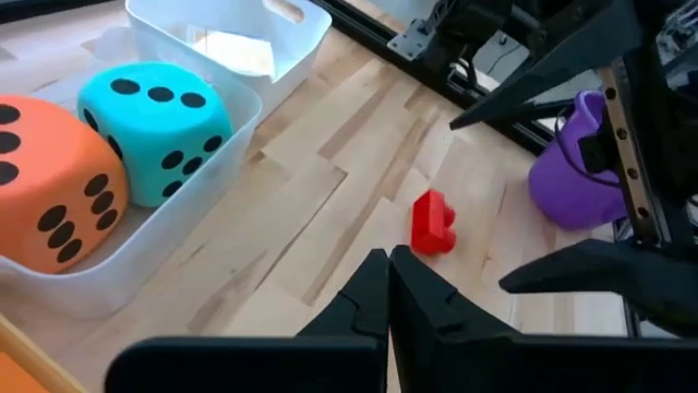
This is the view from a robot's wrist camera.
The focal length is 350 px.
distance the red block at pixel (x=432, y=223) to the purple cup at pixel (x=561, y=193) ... 215 mm
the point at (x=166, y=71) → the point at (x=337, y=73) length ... 285 mm
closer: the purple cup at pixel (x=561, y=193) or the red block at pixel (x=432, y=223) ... The red block
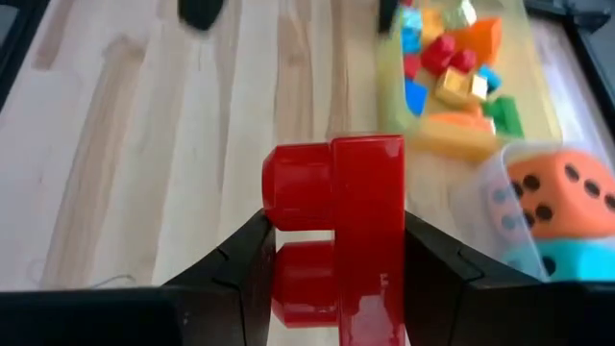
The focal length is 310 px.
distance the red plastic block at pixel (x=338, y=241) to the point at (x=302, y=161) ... 24 mm
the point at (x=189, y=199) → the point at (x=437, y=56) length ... 333 mm
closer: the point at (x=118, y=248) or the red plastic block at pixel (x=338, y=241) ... The red plastic block at pixel (x=338, y=241)
